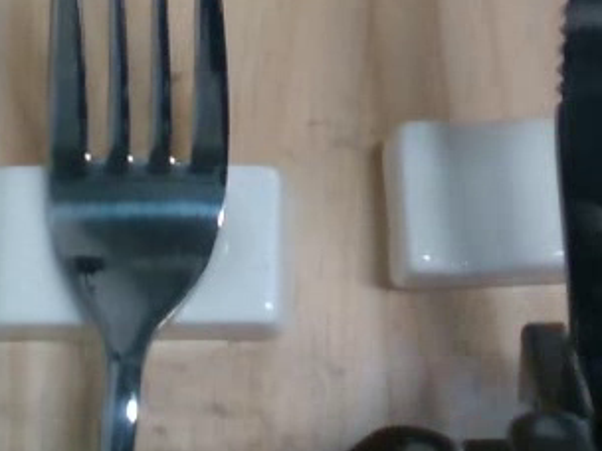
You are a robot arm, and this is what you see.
Operator: From the camera, how far is pixel (264, 184)?
Options: 475 mm | 979 mm | 230 mm
Robot: 230 mm
Operator: In this picture, how far from the camera is pixel (268, 175)?
Options: 231 mm | 129 mm | 739 mm | 413 mm
Robot: 231 mm
Operator: How far is pixel (466, 378) from where the picture was taken?
Options: 382 mm | 1025 mm | 626 mm | 234 mm
Robot: 234 mm
Operator: Say the depth of pixel (72, 333).
Options: 844 mm | 231 mm | 548 mm | 355 mm
Robot: 231 mm
Operator: What depth does the camera see pixel (432, 125) at?
Options: 381 mm | 233 mm
Robot: 233 mm
Operator: Can you estimate how far pixel (264, 184) is from pixel (333, 258)?
Options: 22 mm | 48 mm
Robot: 22 mm
Operator: Estimate the distance between the camera and pixel (206, 236).
Options: 968 mm | 463 mm | 221 mm
Robot: 221 mm
